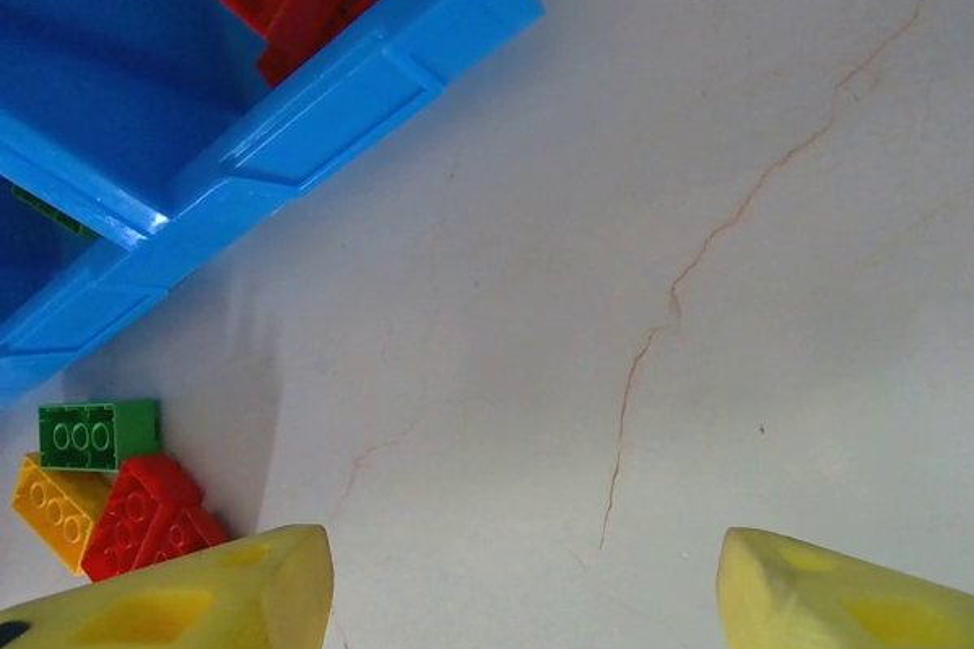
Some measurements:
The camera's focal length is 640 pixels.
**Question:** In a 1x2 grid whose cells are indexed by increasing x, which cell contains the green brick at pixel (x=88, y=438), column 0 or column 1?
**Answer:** column 0

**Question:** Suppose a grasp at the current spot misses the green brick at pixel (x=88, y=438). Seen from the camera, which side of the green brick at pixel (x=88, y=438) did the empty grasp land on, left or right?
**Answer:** right

